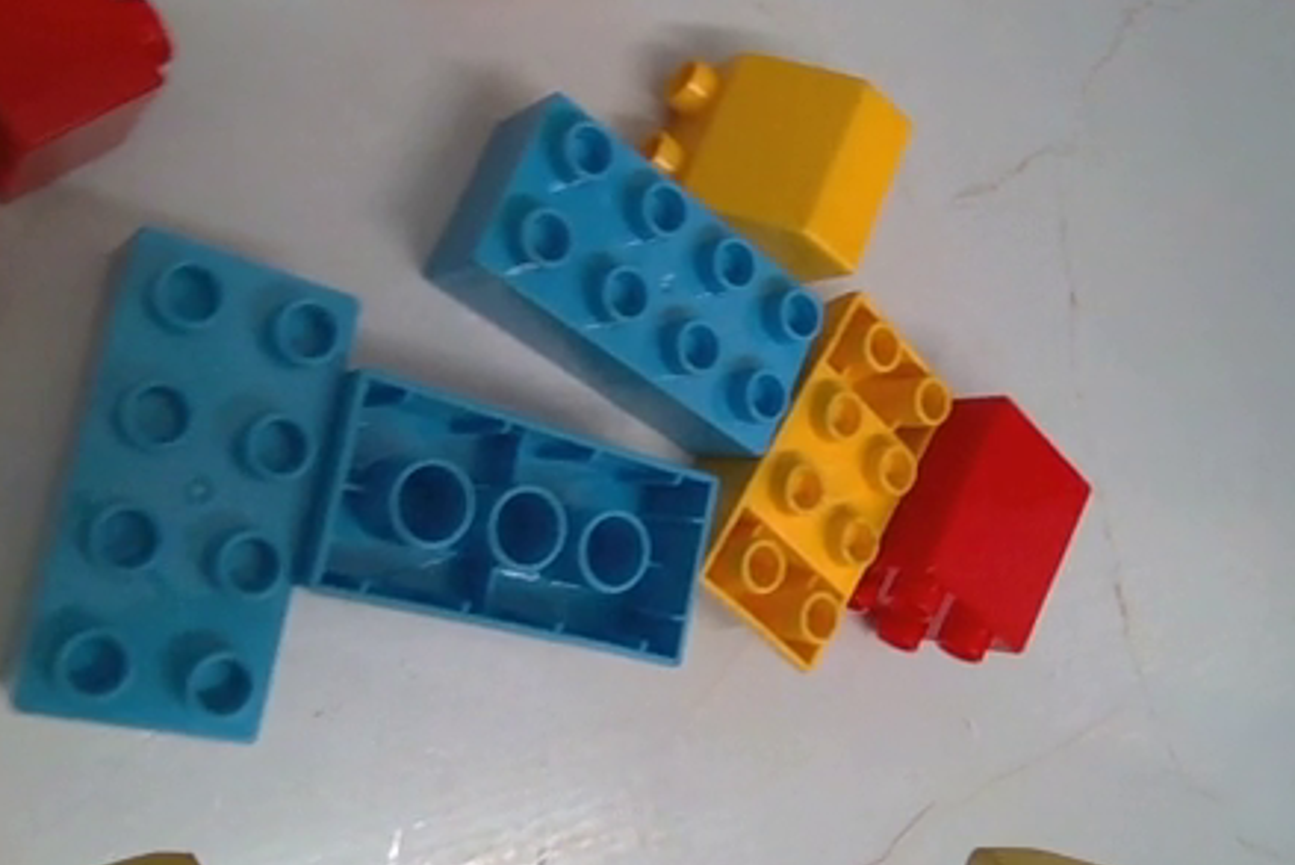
Q: Would sliding the blue brick @ (187, 512) a little rightward in the image bring it nearer to the yellow lego @ (789, 149)?
A: Yes
Q: If a spotlight crossed the photo starting at the left edge, would it light the blue brick @ (187, 512) before or after lighting the centre?
A: Before
